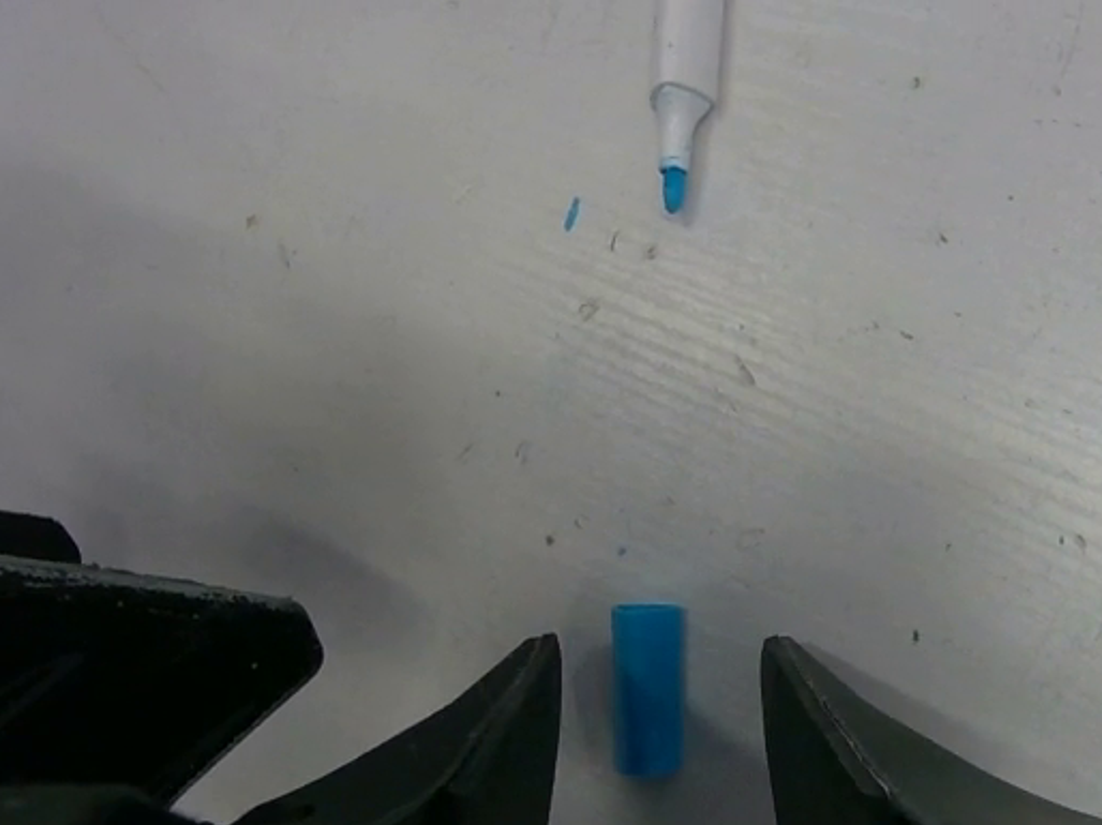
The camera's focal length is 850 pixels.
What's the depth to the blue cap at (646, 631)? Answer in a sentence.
From the lens, the blue cap at (646, 631) is about 15 centimeters away.

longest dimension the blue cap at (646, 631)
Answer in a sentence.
Physically, the blue cap at (646, 631) is about 3 centimeters in length.

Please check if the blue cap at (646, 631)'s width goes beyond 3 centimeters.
no

